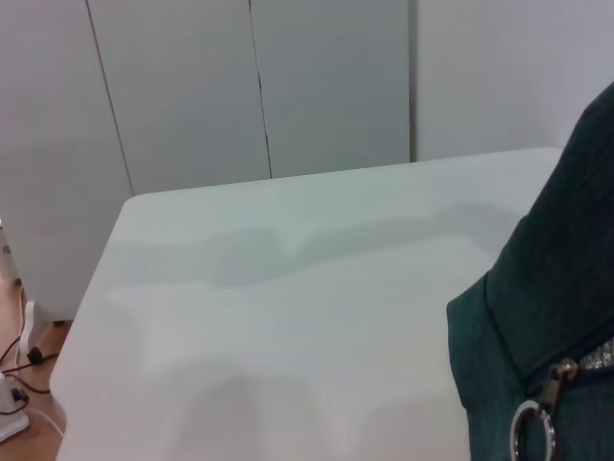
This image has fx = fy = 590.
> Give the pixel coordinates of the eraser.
I can't find the eraser in this picture.
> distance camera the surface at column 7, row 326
1.84m
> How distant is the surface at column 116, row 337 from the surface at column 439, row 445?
0.26m
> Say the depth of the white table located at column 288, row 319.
0.48m
